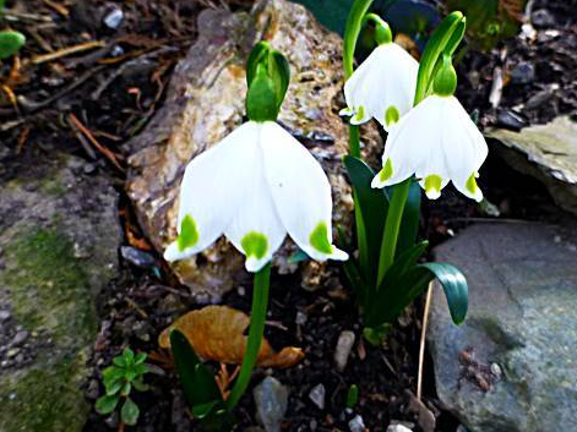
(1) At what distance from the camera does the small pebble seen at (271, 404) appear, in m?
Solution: Roughly 0.189 m.
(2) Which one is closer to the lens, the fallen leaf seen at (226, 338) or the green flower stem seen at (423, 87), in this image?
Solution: The green flower stem.
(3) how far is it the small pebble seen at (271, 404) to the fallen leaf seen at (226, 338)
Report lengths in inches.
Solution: Roughly 0.7 in.
